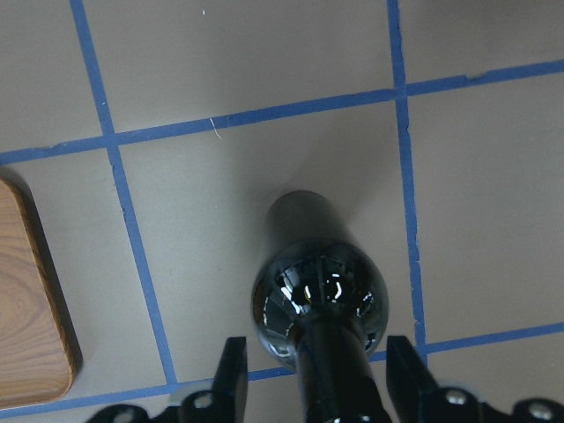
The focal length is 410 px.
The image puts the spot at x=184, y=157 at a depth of 34.2 cm.
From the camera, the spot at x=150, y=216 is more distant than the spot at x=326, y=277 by 16.0 cm.
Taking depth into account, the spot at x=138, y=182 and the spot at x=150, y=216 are 3.0 cm apart.
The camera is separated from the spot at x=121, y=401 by 39.7 cm.
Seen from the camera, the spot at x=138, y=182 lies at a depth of 34.6 cm.
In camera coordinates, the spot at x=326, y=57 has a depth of 32.5 cm.
